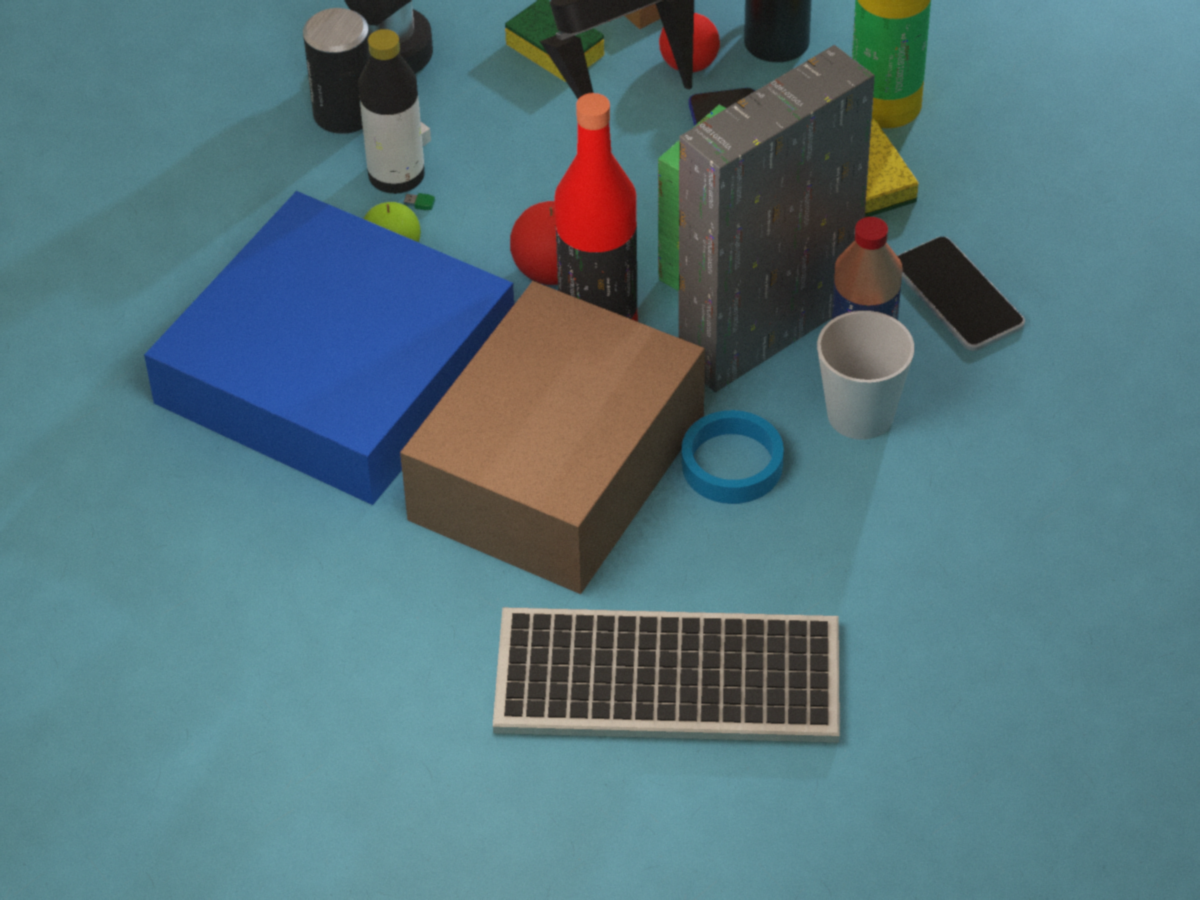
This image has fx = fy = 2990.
the bottle at column 391, row 117 physical width: 6 centimetres.
spatial distance the can at column 336, row 67 to the box at column 771, row 211: 54 centimetres.
